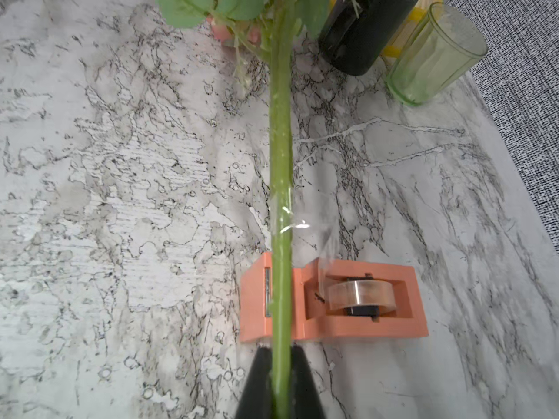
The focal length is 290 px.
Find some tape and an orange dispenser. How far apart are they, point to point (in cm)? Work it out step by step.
Tape: pixel (358, 292), depth: about 18.2 cm
Orange dispenser: pixel (318, 321), depth: about 17.7 cm
Gap across the image: about 3.0 cm
Depth gap = 18.2 - 17.7 = 0.5 cm
Straight-line distance = sqrt(gap across the image^2 + depth gap^2) = sqrt(3.0^2 + 0.5^2) = 3.0 cm
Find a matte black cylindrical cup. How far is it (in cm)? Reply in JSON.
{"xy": [353, 41], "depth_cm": 35.4}
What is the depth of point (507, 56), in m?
0.50
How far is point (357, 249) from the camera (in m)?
0.28
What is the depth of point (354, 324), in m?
0.18
